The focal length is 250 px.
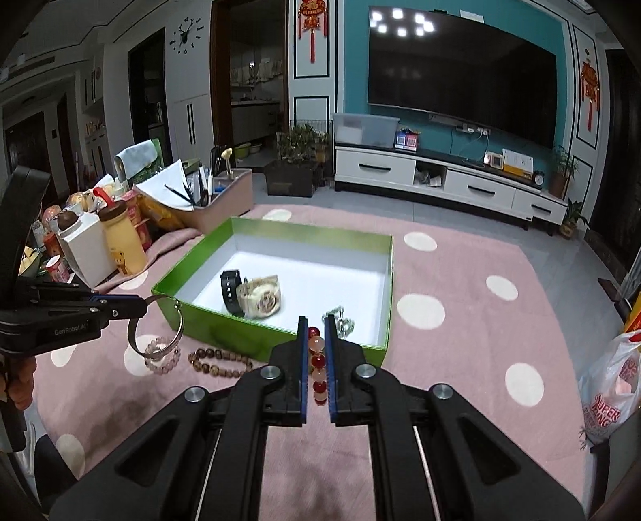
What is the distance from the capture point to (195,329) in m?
0.27

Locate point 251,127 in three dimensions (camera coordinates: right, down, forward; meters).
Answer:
(-0.980, -1.879, 3.082)

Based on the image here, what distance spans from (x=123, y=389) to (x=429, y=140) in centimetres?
225.9

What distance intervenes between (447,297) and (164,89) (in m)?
3.53

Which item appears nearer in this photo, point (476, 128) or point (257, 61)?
point (476, 128)

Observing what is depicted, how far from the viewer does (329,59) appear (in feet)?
5.19

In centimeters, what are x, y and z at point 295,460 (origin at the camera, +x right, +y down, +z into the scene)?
(-2.3, 18.5, 17.6)

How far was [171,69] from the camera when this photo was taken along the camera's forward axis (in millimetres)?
1915

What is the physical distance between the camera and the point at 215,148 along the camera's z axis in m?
0.53

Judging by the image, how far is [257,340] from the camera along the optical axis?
239 millimetres

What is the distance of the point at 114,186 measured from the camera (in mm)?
519

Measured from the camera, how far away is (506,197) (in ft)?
4.88

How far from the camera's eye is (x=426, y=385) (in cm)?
24.0

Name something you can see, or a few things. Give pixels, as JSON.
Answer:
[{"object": "pink bead bracelet", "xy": [161, 353]}, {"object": "red bead bracelet", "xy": [317, 361]}, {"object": "brown bead string", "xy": [220, 359]}]

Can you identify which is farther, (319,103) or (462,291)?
(319,103)

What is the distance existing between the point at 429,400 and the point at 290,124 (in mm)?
2362

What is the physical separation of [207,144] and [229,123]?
0.35 meters
